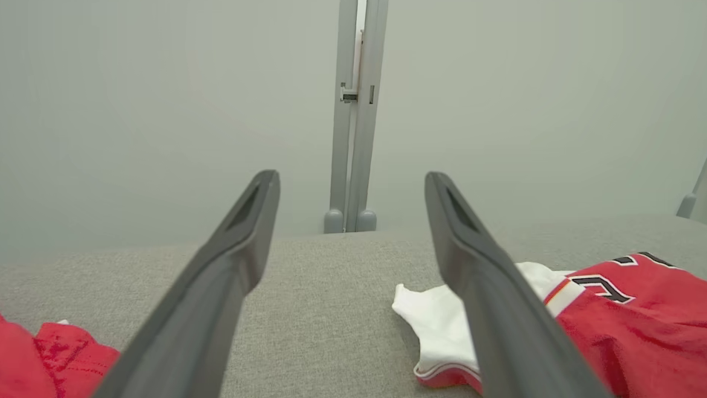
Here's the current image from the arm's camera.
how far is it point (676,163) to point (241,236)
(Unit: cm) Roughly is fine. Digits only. 119
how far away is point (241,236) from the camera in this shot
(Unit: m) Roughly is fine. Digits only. 0.08
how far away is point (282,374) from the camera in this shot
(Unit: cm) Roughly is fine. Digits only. 27
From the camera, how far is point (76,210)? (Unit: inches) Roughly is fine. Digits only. 25
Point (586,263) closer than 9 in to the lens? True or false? false
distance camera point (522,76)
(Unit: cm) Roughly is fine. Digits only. 71
